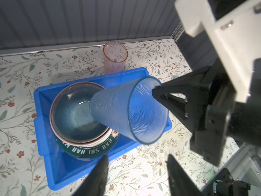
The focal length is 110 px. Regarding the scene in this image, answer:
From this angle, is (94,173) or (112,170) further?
(112,170)

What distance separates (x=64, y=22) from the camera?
439 millimetres

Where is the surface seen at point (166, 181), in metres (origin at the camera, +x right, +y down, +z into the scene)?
(0.132, 0.286, 0.397)

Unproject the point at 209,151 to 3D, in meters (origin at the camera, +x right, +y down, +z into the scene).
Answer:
(0.072, 0.046, 0.096)

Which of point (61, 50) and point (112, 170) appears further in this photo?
point (61, 50)

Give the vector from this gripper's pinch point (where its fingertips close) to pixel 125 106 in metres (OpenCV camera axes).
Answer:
(-0.010, -0.043, 0.029)

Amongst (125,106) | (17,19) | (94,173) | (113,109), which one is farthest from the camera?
(17,19)

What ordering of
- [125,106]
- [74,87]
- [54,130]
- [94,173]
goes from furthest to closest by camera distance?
[74,87] > [54,130] > [125,106] > [94,173]

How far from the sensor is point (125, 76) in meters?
0.422

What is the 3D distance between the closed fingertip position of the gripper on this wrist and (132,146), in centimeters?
23.8

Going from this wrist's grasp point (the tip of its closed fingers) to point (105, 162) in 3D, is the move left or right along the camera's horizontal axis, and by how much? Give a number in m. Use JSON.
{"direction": "left", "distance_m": 0.024}

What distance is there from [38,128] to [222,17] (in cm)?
37.3

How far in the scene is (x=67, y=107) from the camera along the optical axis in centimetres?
30.4

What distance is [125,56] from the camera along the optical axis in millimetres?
393

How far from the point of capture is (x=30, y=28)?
41.6 centimetres

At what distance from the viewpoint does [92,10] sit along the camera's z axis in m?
0.439

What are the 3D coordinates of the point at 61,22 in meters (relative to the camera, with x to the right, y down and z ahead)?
(-0.263, -0.269, 0.437)

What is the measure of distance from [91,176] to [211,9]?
13.0cm

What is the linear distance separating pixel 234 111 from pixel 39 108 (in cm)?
38.3

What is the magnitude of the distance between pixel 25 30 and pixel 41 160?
42.2 centimetres

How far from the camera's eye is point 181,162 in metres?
0.435

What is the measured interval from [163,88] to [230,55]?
0.079 meters

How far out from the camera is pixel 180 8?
0.083 metres

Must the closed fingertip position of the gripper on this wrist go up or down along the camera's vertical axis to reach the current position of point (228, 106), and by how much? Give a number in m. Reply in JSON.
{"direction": "up", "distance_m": 0.046}

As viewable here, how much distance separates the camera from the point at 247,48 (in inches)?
3.06

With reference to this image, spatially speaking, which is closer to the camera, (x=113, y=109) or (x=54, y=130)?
(x=113, y=109)

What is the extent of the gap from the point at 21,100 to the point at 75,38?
310 millimetres
